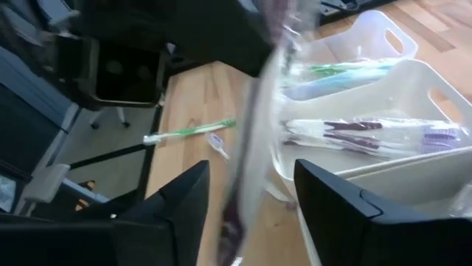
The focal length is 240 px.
Operator: Which way should the wrist camera pan, right or left, to push the white bins at (413, 82) out of the image soonest?
Robot: Left.
Operator: Suppose a hand presses on the camera-view left side of the green toothbrush at (190, 131) and shoves it sideways; will the green toothbrush at (190, 131) go away from the gripper or toward the gripper?
Robot: Toward the gripper.
